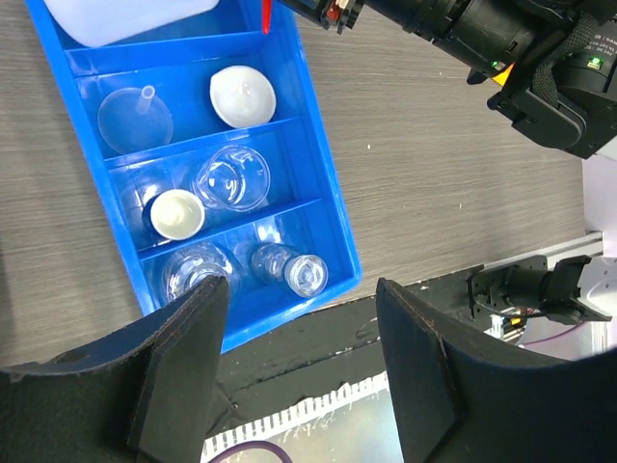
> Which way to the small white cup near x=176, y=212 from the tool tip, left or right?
left
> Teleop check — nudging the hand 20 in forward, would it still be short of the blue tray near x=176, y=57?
no
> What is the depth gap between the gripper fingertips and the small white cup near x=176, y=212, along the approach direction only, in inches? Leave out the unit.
5.8
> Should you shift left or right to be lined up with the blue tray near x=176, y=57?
left
